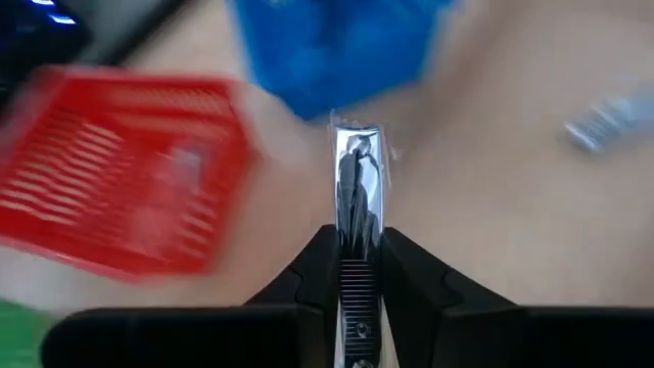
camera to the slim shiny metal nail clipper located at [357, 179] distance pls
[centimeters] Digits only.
10.1
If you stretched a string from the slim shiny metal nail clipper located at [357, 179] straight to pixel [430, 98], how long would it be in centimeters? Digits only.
13.7
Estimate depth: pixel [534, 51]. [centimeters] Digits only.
21.0
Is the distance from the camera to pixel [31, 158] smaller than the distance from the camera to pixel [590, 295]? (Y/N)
N
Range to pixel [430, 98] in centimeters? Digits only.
21.3
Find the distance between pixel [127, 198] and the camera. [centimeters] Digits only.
23.7
